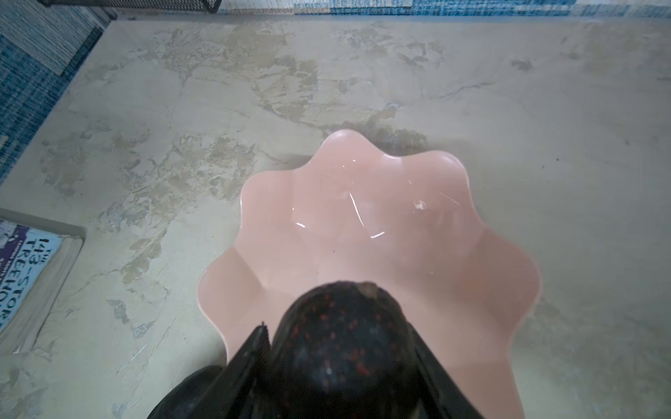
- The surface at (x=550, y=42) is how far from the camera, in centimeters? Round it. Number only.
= 29
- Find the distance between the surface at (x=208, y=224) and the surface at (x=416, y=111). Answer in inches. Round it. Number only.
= 11
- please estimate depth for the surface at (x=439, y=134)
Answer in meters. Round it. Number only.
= 0.28
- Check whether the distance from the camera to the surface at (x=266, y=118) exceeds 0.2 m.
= Yes.
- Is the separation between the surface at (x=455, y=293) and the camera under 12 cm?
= No.
